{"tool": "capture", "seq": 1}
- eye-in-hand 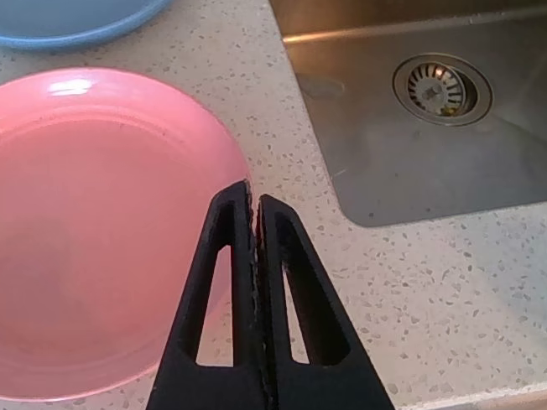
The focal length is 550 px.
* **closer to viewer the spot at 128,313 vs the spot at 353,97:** the spot at 128,313
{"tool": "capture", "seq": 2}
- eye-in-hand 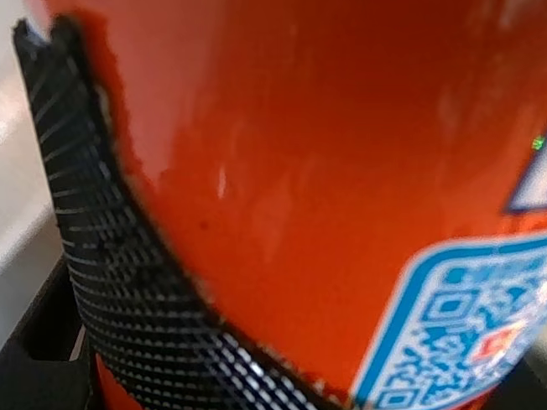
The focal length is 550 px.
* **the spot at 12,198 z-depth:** 47.3 centimetres
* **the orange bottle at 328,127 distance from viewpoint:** 4.9 centimetres
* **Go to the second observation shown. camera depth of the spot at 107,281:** 6.4 centimetres
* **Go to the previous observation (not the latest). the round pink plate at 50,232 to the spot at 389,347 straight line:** 19.2 centimetres
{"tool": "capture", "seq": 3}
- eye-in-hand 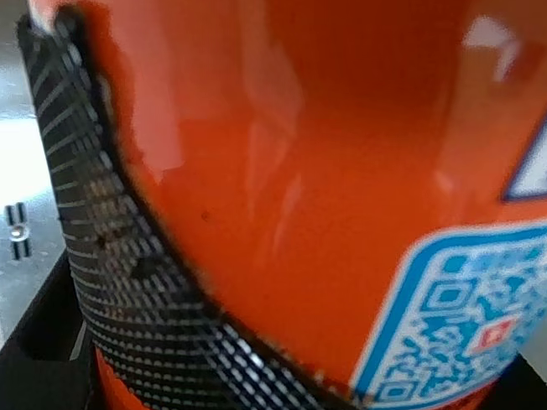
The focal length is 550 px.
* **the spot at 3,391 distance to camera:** 7.8 centimetres
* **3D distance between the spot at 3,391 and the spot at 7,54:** 32.9 centimetres
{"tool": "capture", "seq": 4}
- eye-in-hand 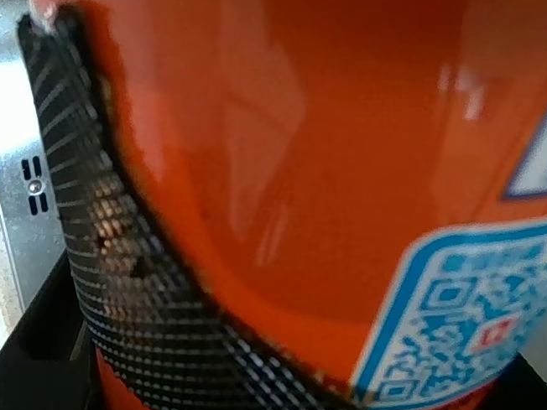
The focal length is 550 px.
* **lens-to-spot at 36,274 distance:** 42.0 centimetres
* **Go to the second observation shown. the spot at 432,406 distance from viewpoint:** 7.0 centimetres
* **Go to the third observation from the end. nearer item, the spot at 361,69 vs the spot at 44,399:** the spot at 361,69
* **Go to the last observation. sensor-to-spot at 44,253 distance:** 41.5 centimetres
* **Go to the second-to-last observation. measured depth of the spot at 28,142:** 37.2 centimetres
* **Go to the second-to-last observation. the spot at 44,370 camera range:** 8.2 centimetres
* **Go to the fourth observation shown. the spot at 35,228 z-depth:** 39.9 centimetres
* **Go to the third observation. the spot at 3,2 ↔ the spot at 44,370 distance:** 33.1 centimetres
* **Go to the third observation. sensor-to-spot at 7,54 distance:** 34.7 centimetres
